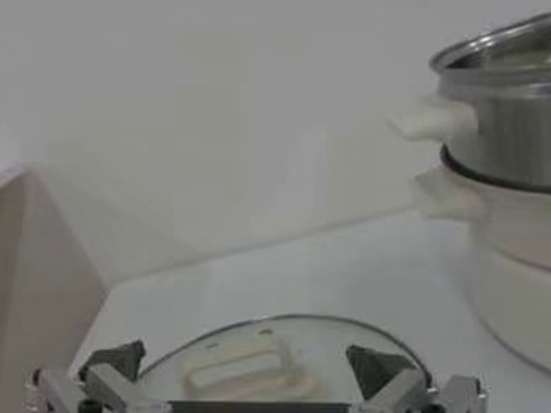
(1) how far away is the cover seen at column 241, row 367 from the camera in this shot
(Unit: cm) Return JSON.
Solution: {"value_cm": 38}
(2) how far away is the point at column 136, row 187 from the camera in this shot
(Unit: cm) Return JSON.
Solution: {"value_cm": 70}
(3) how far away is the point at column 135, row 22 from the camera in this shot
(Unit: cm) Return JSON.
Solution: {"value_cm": 63}
